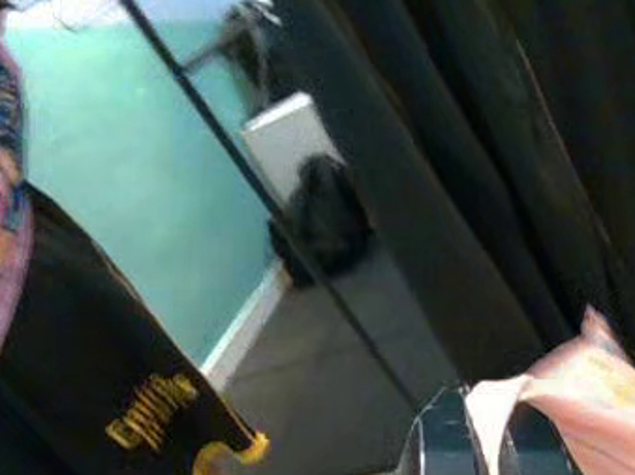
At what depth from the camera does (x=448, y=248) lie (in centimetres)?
60.1

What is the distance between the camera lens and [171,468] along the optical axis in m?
0.851

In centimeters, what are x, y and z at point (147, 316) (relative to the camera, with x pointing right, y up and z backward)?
(-18.8, -9.0, -87.9)

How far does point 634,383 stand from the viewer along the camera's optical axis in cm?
14.1

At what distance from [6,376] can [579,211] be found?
0.570 meters

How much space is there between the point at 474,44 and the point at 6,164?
0.473 m

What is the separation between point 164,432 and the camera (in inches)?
33.46

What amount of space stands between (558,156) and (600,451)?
526mm

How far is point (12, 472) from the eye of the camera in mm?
817

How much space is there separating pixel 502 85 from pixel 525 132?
4.1 cm

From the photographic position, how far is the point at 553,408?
0.406 feet

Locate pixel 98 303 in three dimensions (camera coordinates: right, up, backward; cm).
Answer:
(-22.0, -6.9, -80.6)

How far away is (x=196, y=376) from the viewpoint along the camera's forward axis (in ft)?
2.905

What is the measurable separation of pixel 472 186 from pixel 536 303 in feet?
0.366

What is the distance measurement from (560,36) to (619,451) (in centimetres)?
55.2

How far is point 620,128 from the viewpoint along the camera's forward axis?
639 millimetres

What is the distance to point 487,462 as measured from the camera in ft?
0.302

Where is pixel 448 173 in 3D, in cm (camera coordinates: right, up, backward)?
(10.3, 4.9, -59.9)
